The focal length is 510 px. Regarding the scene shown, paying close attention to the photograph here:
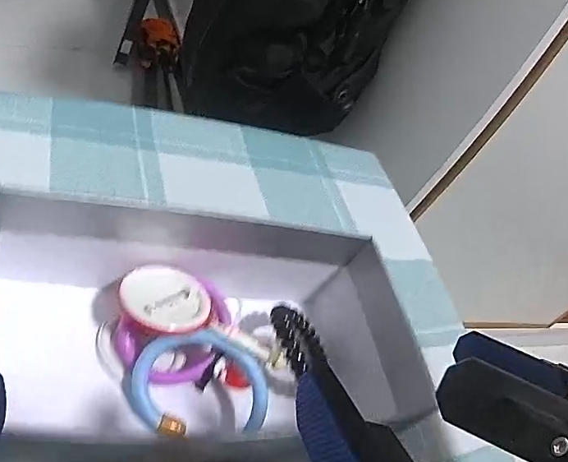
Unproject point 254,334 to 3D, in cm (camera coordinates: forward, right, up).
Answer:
(25.9, -1.4, -5.4)

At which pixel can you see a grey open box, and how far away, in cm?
[60, 224], 18.9 cm

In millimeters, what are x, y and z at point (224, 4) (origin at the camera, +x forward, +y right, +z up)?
(556, -58, 267)

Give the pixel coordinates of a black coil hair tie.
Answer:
[296,339]

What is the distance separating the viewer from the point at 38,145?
0.272 meters

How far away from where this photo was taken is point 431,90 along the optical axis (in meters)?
0.510

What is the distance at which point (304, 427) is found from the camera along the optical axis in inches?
4.28

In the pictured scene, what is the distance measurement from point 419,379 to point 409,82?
1.318 ft

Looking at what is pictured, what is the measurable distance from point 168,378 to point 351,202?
223 millimetres

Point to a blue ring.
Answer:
(198, 376)

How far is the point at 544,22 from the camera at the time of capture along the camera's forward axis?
0.386 metres

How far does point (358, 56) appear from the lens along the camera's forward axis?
0.517 m

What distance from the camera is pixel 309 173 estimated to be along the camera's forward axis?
0.385 metres

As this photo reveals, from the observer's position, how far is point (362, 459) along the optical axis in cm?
8.3

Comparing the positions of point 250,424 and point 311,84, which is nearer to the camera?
point 250,424

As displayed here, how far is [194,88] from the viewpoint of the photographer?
627 millimetres

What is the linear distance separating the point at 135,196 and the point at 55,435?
0.181 metres

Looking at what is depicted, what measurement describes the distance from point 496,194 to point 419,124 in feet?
0.443

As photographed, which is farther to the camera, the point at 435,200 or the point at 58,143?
the point at 435,200

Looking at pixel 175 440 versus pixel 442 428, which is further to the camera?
pixel 442 428
